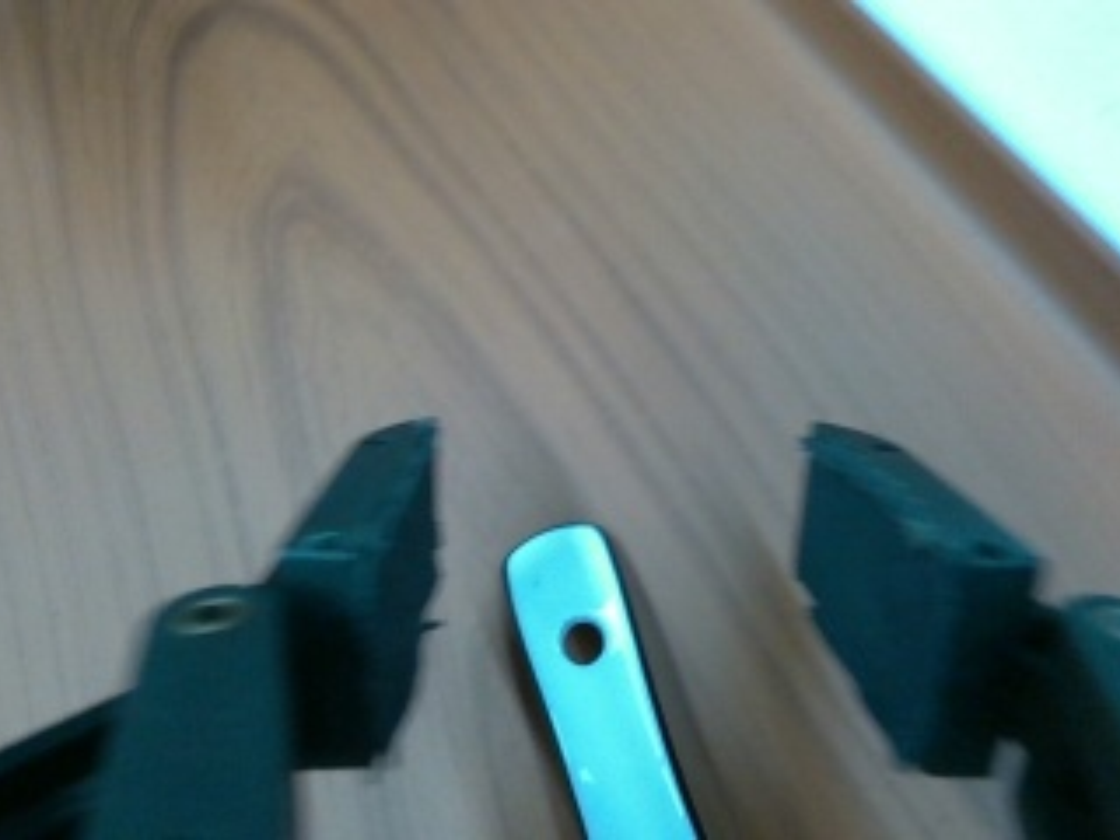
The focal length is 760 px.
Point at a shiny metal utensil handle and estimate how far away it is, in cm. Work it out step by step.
Pixel: (593, 698)
Endpoints: (544, 708), (644, 677)
Size in the image = √((644 − 544)² + (708 − 677)²) = 105 px
Real size ≈ 1.4 cm
Depth = focal length × real size ÷ size in the image = 760 × 1.4 ÷ 105 = 10.1 cm
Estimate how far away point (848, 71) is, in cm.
15.3
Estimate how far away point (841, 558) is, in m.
0.085
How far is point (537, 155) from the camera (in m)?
0.156
